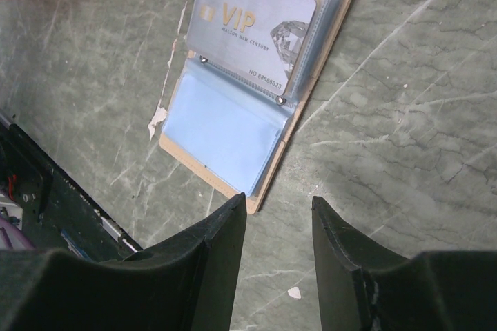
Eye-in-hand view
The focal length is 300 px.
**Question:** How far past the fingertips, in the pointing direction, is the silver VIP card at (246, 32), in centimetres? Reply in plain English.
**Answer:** Ignoring sideways offset, the silver VIP card at (246, 32) is ahead of the fingertips along the gripper's axis by 9.5 cm.

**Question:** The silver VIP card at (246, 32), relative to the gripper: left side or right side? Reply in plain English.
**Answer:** From the hand's current position, the silver VIP card at (246, 32) is to the left.

